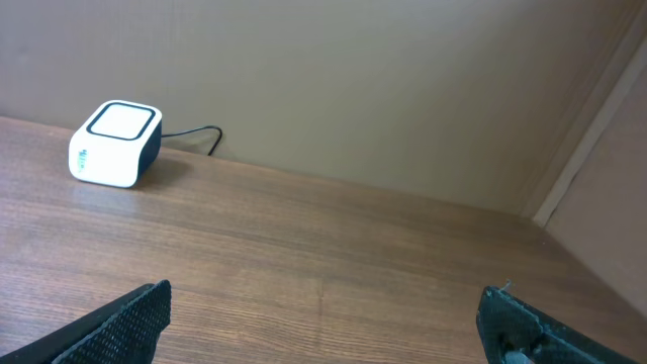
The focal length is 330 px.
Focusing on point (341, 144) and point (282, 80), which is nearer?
point (282, 80)

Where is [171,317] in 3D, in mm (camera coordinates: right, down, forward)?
(-134, 123, 293)

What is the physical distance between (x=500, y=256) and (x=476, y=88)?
0.296m

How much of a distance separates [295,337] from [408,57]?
1.560 feet

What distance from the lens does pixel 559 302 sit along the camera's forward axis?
452 millimetres

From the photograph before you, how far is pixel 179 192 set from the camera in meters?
0.483

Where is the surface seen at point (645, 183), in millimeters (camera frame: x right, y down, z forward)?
(522, 4, 522)

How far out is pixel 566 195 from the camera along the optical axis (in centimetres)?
65.2

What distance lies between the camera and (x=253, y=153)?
0.626m

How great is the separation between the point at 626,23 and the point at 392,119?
0.419 metres

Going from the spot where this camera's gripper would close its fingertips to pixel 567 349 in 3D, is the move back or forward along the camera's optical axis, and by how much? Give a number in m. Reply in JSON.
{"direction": "back", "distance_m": 0.033}

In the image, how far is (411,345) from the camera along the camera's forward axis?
1.075 ft

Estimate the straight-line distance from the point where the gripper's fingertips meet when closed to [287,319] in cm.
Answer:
25.1

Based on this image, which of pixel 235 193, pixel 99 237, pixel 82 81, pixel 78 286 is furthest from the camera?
pixel 82 81

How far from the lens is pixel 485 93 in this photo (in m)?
0.594

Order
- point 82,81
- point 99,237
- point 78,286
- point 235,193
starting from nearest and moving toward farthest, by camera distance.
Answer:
point 78,286, point 99,237, point 235,193, point 82,81

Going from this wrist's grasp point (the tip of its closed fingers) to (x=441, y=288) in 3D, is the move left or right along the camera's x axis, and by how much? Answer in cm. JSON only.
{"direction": "right", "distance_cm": 15.5}

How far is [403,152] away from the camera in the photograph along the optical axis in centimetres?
63.7

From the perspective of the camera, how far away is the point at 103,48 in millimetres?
538

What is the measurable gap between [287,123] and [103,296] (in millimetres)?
398

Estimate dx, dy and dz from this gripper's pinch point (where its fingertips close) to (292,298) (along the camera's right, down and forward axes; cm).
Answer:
(-2.9, 9.0, 25.2)

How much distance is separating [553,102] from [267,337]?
2.108 ft

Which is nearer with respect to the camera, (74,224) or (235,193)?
(74,224)

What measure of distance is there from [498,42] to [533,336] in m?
0.617

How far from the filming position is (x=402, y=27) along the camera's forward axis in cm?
54.3

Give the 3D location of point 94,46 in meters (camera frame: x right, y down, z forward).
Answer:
(-0.373, -0.223, 0.536)

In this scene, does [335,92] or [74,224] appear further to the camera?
[335,92]
